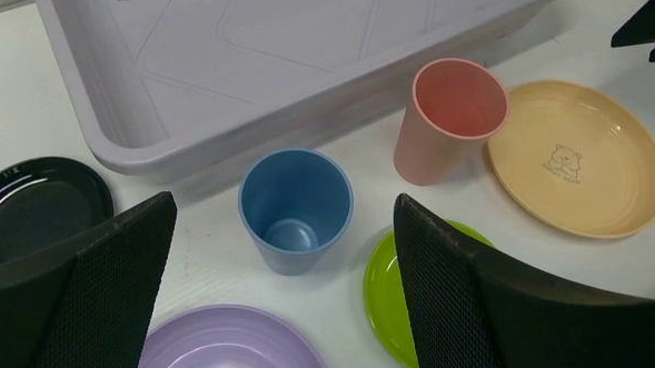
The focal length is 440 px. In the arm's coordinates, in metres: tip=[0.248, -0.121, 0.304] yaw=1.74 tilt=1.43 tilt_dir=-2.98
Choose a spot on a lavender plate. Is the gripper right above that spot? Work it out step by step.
Lavender plate: at (218, 359)
Where the gripper would land: (275, 332)
Offset right in the image ≈ -0.049 m
Offset up in the image ≈ -0.022 m
Image right, in the arm's axes = (cos(yaw), sin(yaw)) = (cos(1.74), sin(1.74)) = (-0.168, 0.986)
Image up, in the arm's axes = (-sin(yaw), cos(yaw)) = (-0.986, -0.168)
Move = offset right × image right + offset up × image up = -0.049 × (-0.168, 0.986) + (-0.022) × (-0.986, -0.168) = (0.030, -0.045) m
New position = tip + move = (0.248, -0.121) + (0.030, -0.045) = (0.278, -0.166) m
Distance to move = √(0.030² + (-0.045)²) = 0.054 m
Lined up (within 0.02 m)? 0.054 ≥ 0.02, so no
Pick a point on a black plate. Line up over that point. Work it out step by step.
Black plate: at (40, 202)
Where the gripper would land: (275, 332)
Offset right in the image ≈ -0.243 m
Offset up in the image ≈ 0.119 m
Image right, in the arm's axes = (cos(yaw), sin(yaw)) = (cos(1.74), sin(1.74)) = (-0.168, 0.986)
Image up, in the arm's axes = (-sin(yaw), cos(yaw)) = (-0.986, -0.168)
Move = offset right × image right + offset up × image up = -0.243 × (-0.168, 0.986) + 0.119 × (-0.986, -0.168) = (-0.077, -0.260) m
New position = tip + move = (0.248, -0.121) + (-0.077, -0.260) = (0.171, -0.381) m
Distance to move = √((-0.077)² + (-0.260)²) = 0.271 m
Lined up before moving (within 0.02 m)? 0.271 ≥ 0.02, so no
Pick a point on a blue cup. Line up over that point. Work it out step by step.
Blue cup: at (295, 198)
Where the gripper would land: (275, 332)
Offset right in the image ≈ 0.015 m
Offset up in the image ≈ 0.115 m
Image right, in the arm's axes = (cos(yaw), sin(yaw)) = (cos(1.74), sin(1.74)) = (-0.168, 0.986)
Image up, in the arm's axes = (-sin(yaw), cos(yaw)) = (-0.986, -0.168)
Move = offset right × image right + offset up × image up = 0.015 × (-0.168, 0.986) + 0.115 × (-0.986, -0.168) = (-0.116, -0.005) m
New position = tip + move = (0.248, -0.121) + (-0.116, -0.005) = (0.132, -0.126) m
Distance to move = √((-0.116)² + (-0.005)²) = 0.116 m
Lined up before moving (within 0.02 m)? 0.116 ≥ 0.02, so no
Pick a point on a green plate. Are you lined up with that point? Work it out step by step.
Green plate: at (384, 300)
Where the gripper would land: (275, 332)
Offset right in the image ≈ 0.103 m
Offset up in the image ≈ 0.031 m
Image right, in the arm's axes = (cos(yaw), sin(yaw)) = (cos(1.74), sin(1.74)) = (-0.168, 0.986)
Image up, in the arm's axes = (-sin(yaw), cos(yaw)) = (-0.986, -0.168)
Move = offset right × image right + offset up × image up = 0.103 × (-0.168, 0.986) + 0.031 × (-0.986, -0.168) = (-0.048, 0.096) m
New position = tip + move = (0.248, -0.121) + (-0.048, 0.096) = (0.200, -0.025) m
Distance to move = √((-0.048)² + 0.096²) = 0.107 m
Lined up (within 0.02 m)? 0.107 ≥ 0.02, so no
